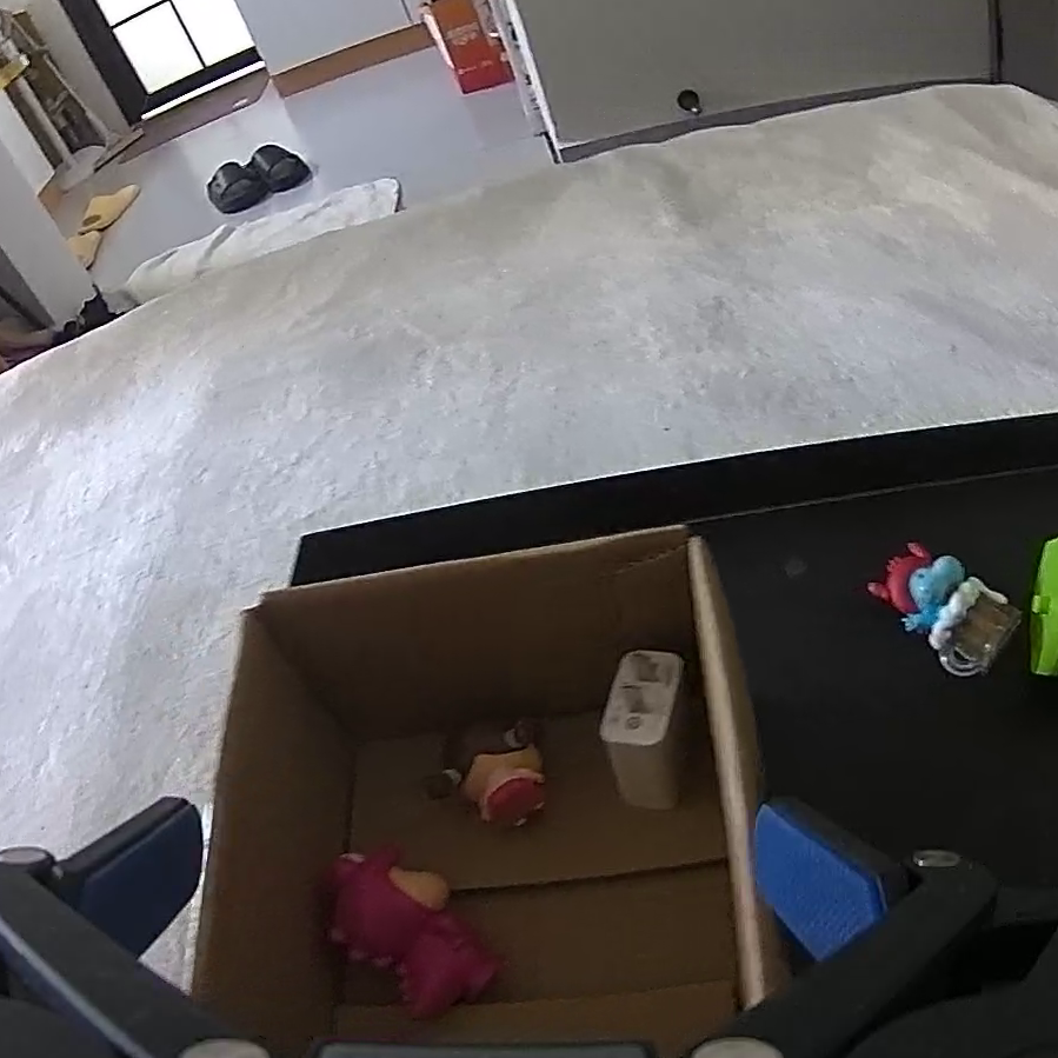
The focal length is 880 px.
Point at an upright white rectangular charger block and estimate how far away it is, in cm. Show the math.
Position in the image: (646, 731)
Opposite edges: (599, 727), (679, 731)
Span in the image = sqrt((679 - 599)^2 + (731 - 727)^2) = 80 px
Real span: about 2.5 cm
Depth = focal length * real span / span in the image = 880 * 2.5 / 80 = 27.5 cm
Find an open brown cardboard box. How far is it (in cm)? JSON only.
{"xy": [458, 625], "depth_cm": 28.4}
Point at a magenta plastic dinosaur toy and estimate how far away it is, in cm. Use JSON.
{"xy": [411, 931], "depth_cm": 26.7}
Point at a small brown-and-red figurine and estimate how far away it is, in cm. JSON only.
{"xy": [493, 766], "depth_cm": 29.3}
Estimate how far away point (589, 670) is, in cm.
29.7
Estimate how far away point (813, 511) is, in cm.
35.1
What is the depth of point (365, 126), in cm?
190.5
